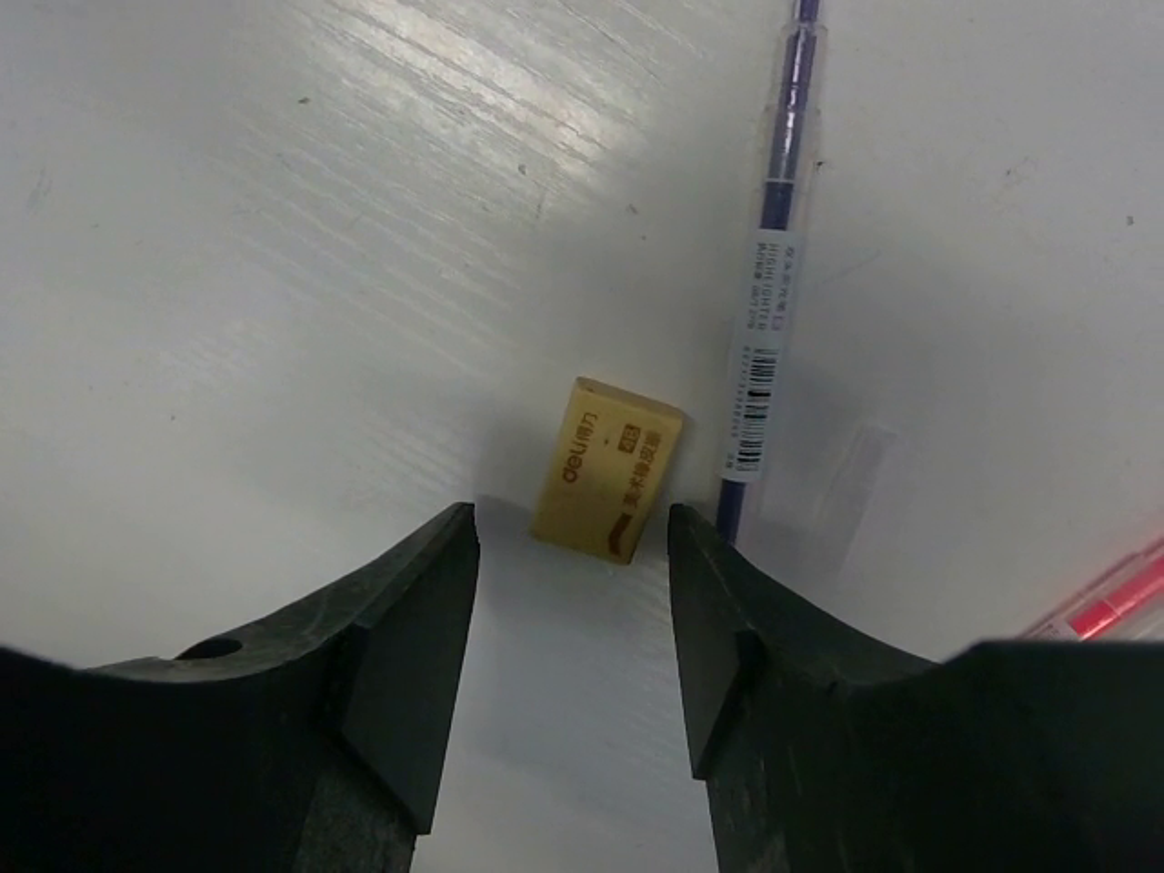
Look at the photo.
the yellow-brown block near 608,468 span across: 23 millimetres.
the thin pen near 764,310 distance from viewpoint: 139 millimetres.
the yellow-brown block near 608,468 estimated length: 34 millimetres.
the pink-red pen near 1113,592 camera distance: 153 millimetres.
